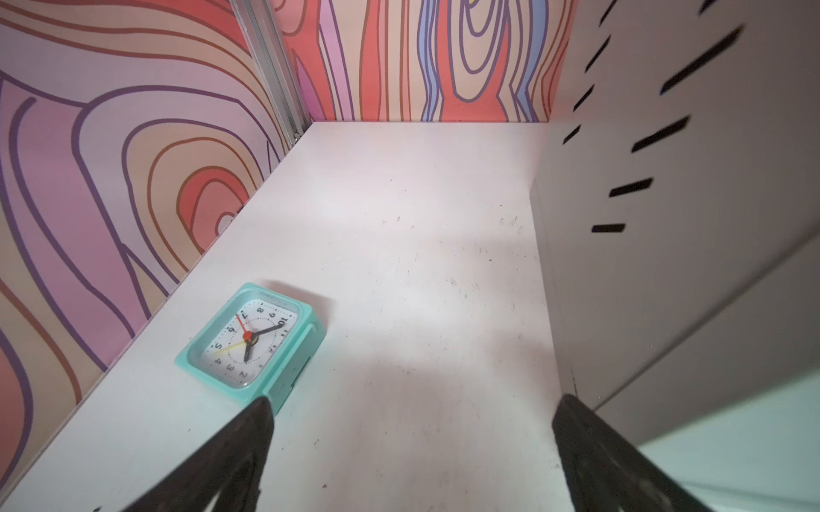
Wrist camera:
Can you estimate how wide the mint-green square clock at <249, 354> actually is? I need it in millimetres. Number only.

64

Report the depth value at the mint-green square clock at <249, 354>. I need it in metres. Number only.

0.17

